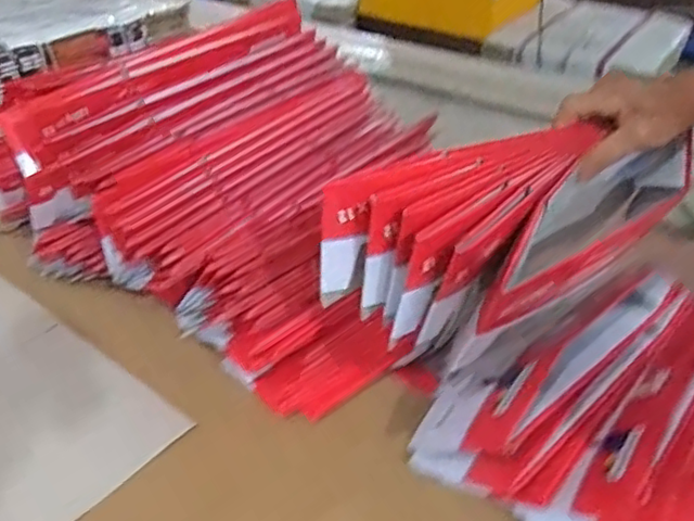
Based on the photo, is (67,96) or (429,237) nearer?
(429,237)

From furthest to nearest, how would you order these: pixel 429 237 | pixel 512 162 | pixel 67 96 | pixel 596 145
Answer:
pixel 67 96 > pixel 596 145 > pixel 512 162 > pixel 429 237

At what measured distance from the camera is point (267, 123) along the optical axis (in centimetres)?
73.6

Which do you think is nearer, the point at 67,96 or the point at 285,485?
the point at 285,485

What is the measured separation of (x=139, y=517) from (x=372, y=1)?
5.670ft

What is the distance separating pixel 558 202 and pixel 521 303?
0.600ft

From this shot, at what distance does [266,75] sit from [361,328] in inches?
12.17

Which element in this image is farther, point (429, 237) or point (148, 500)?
point (148, 500)

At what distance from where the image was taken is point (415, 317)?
49.2cm

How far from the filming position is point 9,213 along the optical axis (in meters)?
0.778

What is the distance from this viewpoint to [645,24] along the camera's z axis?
74.74 inches

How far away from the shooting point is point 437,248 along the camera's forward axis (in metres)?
0.466

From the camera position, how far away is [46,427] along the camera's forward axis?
592 mm

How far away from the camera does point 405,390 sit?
657 millimetres

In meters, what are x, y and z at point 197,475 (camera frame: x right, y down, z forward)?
(-0.126, 0.181, 0.569)

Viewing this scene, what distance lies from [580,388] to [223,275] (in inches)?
12.45

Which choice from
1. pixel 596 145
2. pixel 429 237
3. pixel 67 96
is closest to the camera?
pixel 429 237

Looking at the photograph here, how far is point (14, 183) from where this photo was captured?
2.476 feet

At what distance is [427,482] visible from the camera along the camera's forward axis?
1.868 feet

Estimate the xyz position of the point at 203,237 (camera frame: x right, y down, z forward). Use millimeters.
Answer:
(-137, -22, 646)

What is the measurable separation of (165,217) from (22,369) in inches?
7.91

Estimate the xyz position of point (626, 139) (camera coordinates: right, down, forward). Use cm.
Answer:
(23.2, -10.1, 58.6)

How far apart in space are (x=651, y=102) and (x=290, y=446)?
0.419 metres
